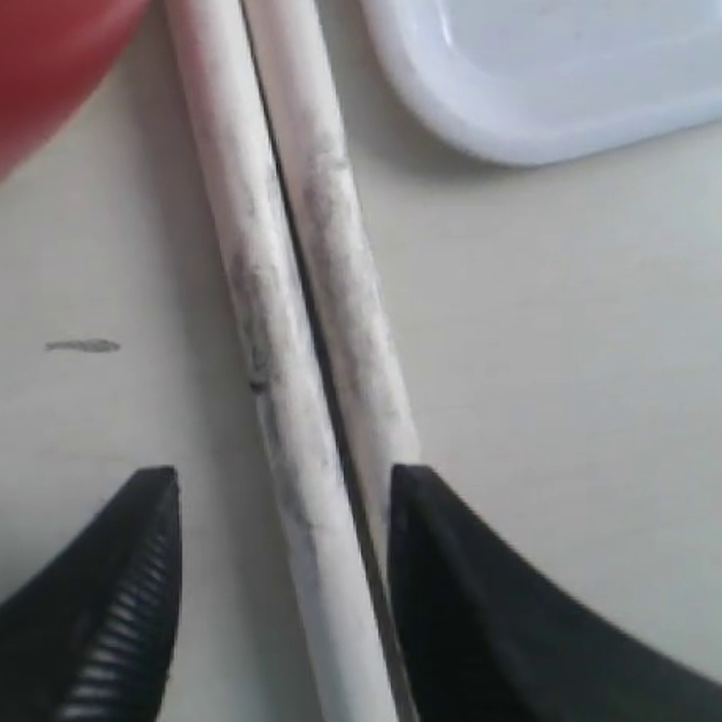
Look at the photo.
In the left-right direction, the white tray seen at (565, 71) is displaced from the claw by 6 centimetres to the right.
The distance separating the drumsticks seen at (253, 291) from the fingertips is 5 centimetres.
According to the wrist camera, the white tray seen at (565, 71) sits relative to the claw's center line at 6 centimetres up.
